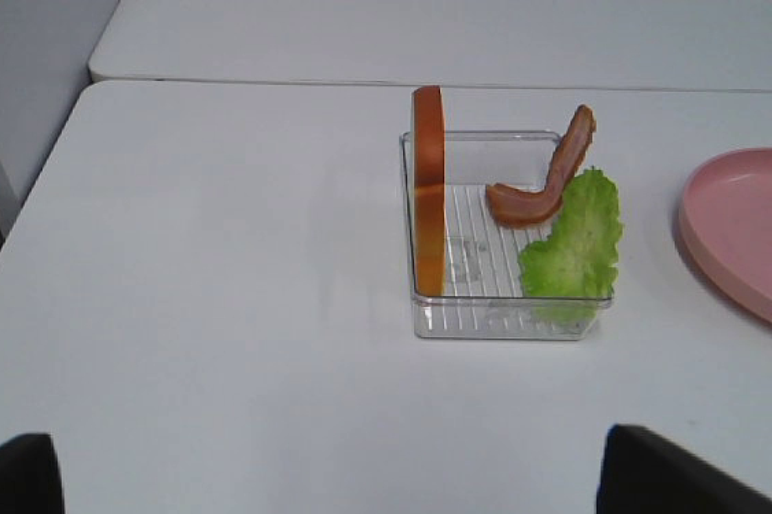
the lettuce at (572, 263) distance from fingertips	43.1 cm
